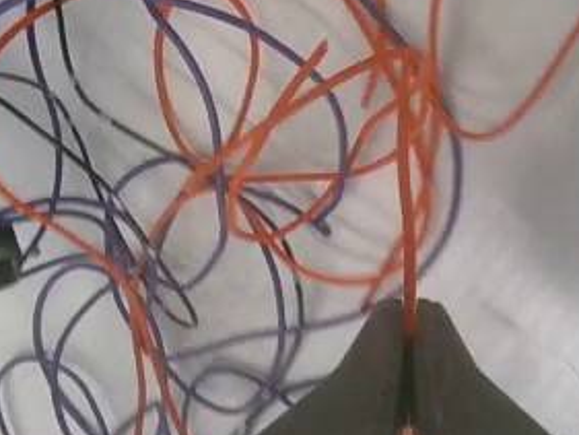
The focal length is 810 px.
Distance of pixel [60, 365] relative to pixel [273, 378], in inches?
2.9 in.

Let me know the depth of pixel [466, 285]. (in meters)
0.197 m.

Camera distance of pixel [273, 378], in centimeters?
22.7 cm.

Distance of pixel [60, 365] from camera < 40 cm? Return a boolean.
True

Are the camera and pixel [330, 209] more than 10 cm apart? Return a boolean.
True

